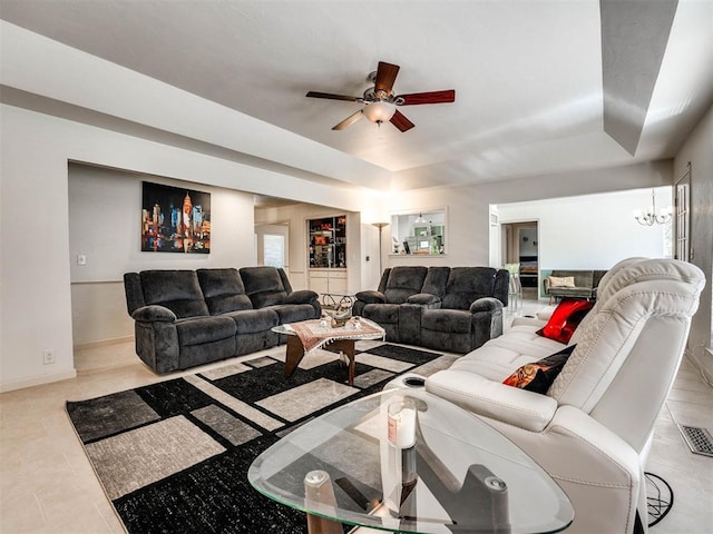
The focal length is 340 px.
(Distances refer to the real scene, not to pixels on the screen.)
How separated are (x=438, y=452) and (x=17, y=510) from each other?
1.90 meters

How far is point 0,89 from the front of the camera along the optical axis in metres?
2.70

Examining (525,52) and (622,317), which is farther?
(525,52)

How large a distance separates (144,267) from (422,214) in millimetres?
4901

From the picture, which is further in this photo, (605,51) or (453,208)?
(453,208)

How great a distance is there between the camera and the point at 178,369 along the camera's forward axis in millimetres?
3426

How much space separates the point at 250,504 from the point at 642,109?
13.9 ft

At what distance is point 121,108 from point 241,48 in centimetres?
138

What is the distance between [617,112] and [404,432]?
4.16 meters

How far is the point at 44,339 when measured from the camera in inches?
124

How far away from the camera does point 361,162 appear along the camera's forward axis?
578cm

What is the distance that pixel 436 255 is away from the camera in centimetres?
657

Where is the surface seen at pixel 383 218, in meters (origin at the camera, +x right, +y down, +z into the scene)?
(0.58, -1.03, 7.33)

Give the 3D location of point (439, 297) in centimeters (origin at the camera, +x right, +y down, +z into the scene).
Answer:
(115, 42, 475)

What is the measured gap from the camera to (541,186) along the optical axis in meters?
5.50

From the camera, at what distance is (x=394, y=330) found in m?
4.39

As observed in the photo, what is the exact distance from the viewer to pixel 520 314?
679cm

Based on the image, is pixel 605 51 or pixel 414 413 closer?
pixel 414 413

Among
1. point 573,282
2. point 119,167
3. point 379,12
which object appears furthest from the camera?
point 573,282

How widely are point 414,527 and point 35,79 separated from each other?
385 cm

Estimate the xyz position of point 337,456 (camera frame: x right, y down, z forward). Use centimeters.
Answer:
(-7, 65, 118)

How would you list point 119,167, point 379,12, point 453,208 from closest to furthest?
1. point 379,12
2. point 119,167
3. point 453,208

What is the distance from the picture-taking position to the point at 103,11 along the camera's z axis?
2244mm
